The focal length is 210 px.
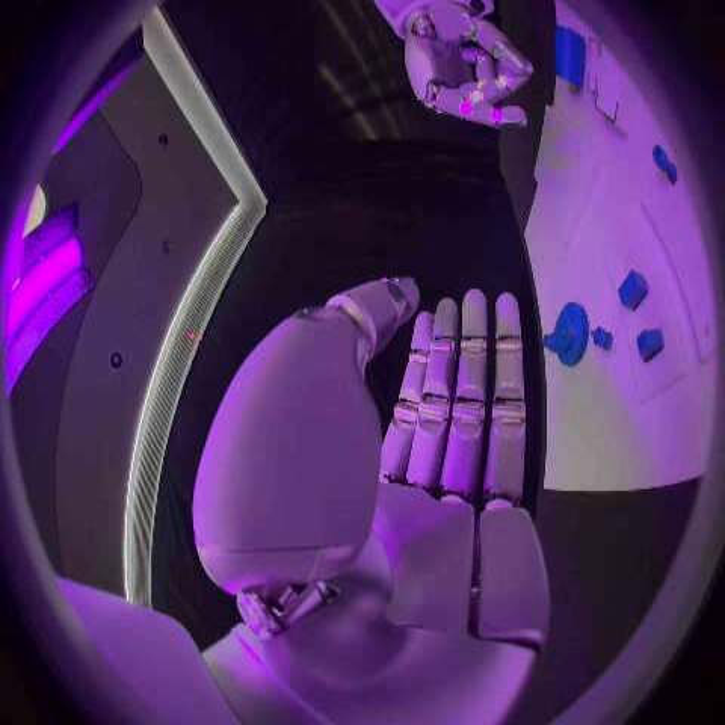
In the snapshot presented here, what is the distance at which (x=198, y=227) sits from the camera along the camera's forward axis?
1162mm

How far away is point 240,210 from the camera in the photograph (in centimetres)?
138.1

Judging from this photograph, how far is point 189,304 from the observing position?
1187 millimetres

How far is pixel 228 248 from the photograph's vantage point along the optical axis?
1361 millimetres

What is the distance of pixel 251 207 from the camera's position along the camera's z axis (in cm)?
144.1

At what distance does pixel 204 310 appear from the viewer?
4.202 ft

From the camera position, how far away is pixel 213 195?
3.922ft

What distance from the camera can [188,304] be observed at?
118.0 centimetres

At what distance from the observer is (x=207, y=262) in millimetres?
1253
